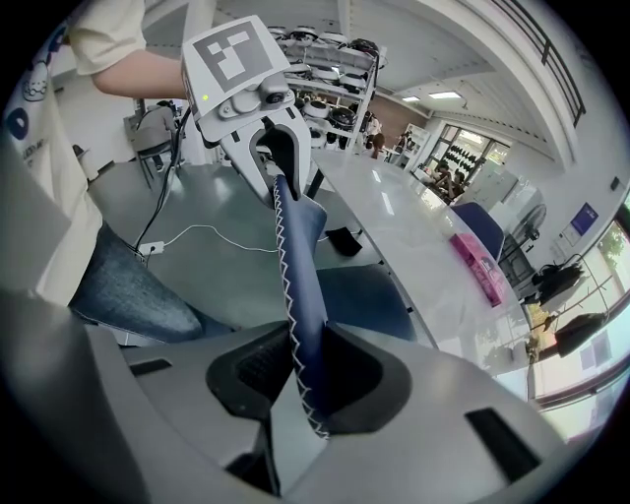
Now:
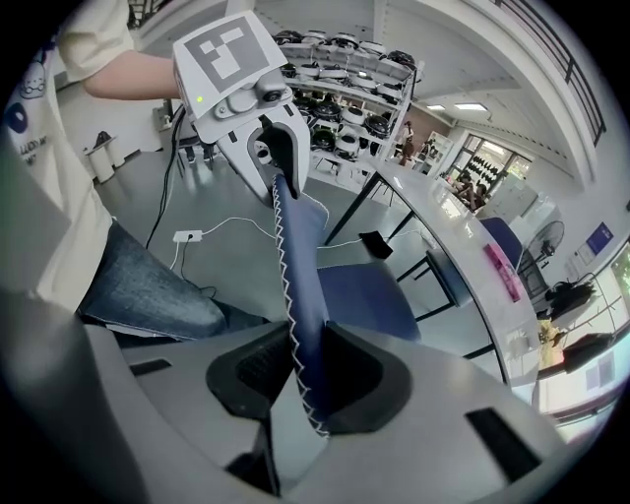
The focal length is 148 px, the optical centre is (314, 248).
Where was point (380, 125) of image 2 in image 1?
[344, 117]
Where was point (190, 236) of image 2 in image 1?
[152, 248]
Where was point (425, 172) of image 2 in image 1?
[403, 165]
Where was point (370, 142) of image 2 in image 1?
[338, 136]
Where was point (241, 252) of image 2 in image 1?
[201, 261]
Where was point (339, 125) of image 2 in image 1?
hidden
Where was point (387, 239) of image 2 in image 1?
[356, 235]
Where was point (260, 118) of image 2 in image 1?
moved
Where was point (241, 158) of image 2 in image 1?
moved
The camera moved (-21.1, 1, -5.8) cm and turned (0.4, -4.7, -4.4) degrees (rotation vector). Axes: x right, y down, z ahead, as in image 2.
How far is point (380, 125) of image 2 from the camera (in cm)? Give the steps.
In image 1: (344, 117)
Lens distortion: too large to triangulate
Estimated depth ≈ 134.3 cm
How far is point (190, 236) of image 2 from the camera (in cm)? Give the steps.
In image 1: (152, 248)
Lens distortion: too large to triangulate
Estimated depth ≈ 105.2 cm
